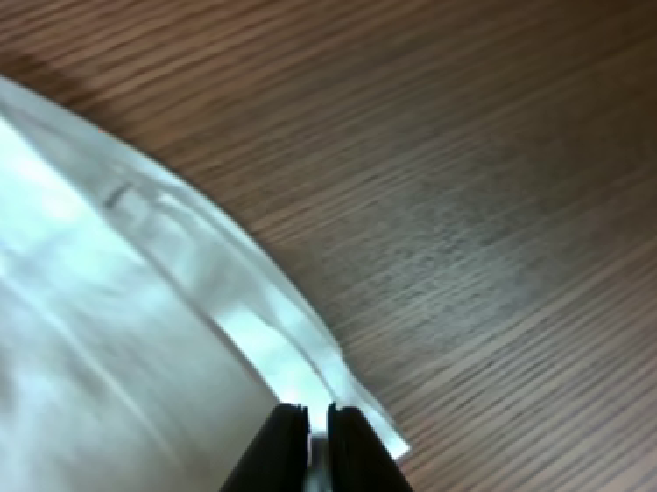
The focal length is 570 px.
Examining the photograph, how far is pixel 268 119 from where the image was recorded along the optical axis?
163 mm

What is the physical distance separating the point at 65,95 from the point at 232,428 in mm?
110

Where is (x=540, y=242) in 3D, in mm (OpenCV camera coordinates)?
(79, -1, 213)

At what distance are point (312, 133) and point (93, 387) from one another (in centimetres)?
9.7

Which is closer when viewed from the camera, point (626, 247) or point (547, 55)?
point (547, 55)

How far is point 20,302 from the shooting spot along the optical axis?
14.9 centimetres

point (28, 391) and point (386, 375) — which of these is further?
point (386, 375)

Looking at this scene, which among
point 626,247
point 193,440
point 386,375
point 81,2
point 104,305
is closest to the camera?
point 81,2

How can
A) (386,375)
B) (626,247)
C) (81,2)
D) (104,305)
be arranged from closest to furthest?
(81,2), (104,305), (386,375), (626,247)

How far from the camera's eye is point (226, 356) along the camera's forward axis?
0.572 ft

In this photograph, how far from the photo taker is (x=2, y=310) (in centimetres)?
14.7

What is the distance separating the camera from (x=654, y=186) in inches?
8.94

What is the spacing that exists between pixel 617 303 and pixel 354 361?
0.119 metres

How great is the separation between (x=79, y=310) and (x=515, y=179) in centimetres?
14.8

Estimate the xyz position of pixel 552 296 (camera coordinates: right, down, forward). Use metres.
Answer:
(0.087, 0.020, 0.223)

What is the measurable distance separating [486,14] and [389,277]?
9.1 cm

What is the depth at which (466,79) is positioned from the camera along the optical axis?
0.183 metres

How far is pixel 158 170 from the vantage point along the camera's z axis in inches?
6.01

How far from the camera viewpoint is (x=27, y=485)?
16.3 centimetres

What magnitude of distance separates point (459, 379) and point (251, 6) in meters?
0.150

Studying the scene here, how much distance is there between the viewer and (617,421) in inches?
10.12

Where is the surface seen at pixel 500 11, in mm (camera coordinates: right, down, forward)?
(55, -76, 181)

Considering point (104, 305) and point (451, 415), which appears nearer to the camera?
point (104, 305)
